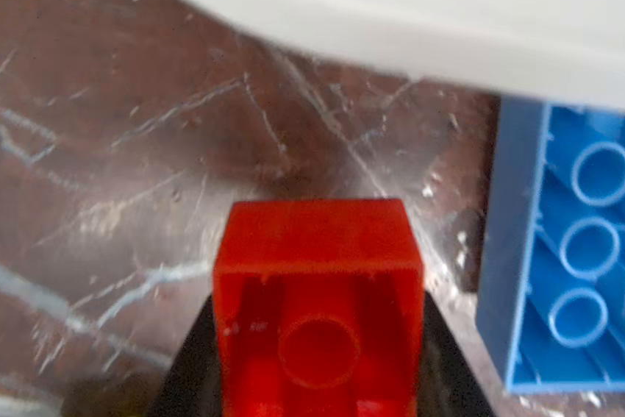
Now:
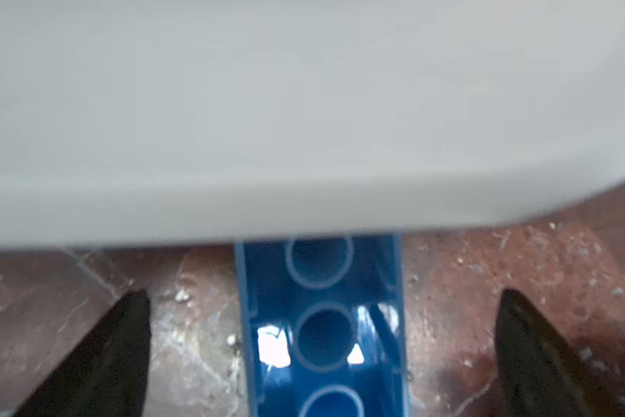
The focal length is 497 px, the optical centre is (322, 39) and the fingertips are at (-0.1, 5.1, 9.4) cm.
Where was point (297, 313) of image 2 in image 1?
[569, 223]
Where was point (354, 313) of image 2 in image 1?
[618, 231]
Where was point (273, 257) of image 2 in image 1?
[559, 170]
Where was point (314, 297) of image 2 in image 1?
[587, 211]
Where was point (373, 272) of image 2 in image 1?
out of view
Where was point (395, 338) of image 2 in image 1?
out of view
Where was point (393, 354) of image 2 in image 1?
out of view
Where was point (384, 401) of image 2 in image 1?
[617, 312]
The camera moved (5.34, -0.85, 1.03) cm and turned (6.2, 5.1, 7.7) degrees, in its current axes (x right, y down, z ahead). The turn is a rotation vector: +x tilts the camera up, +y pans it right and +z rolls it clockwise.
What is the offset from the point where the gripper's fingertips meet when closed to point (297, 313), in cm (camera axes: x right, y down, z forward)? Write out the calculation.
Match in image 1: (569, 223)
Lens distortion: small
With the camera's turn undone = (569, 223) rotated by (-6.2, -5.1, -7.7) degrees = (551, 245)
Disparity in x = 551 - 297 = 254 px
Pixels from centre = 551 - 322 = 229 px
Depth = (focal length * move right - pixels from centre * move ahead) / disparity = (497 * 5.34 - 229 * 1.03) / 254 = (2653.98 - 235.87) / 254 = 2418.11 / 254 = 9.5 cm
Right of the camera ≈ -0.5 cm
Down from the camera ≈ 4.9 cm
From the fingertips = (right, down, depth) - fingertips = (-0.5, 4.9, 9.5) - (-0.1, 5.1, 9.4) = (-0.4, -0.2, 0.1) cm
Would the fingertips close on that exact spot? yes
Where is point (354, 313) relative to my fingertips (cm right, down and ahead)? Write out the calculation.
Match in image 1: (618, 231)
Lens distortion: small
With the camera's turn undone = (618, 231) rotated by (-6.2, -5.1, -7.7) degrees = (598, 245)
Disparity in x = 598 - 354 = 244 px
Pixels from centre = 598 - 322 = 276 px
Depth = (focal length * move right - pixels from centre * move ahead) / disparity = (497 * 5.34 - 276 * 1.03) / 244 = (2653.98 - 284.28) / 244 = 2369.7 / 244 = 9.7 cm
Right of the camera ≈ 0.6 cm
Down from the camera ≈ 5.0 cm
From the fingertips = (right, down, depth) - fingertips = (0.6, 5.0, 9.7) - (-0.1, 5.1, 9.4) = (0.7, -0.1, 0.3) cm
Would the fingertips close on that exact spot? yes
